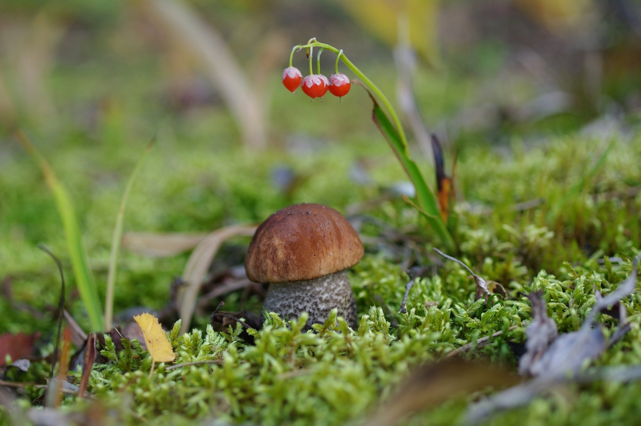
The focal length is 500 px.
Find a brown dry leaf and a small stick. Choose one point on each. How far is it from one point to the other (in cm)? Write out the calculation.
Brown dry leaf: pixel (202, 268), depth ≈ 26.7 cm
Small stick: pixel (59, 304), depth ≈ 21.9 cm
Difference across the image ≈ 5.2 cm
Depth difference = 26.7 − 21.9 = 4.8 cm
Distance = √(difference across the image² + depth difference²) = √(5.2² + 4.8²) = 7.1 cm
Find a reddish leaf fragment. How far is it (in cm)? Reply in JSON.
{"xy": [443, 180], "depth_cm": 24.6}
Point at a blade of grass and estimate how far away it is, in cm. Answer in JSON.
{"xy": [71, 236], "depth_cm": 22.8}
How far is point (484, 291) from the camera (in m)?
0.223
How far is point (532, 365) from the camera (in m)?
0.166
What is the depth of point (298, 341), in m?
0.189
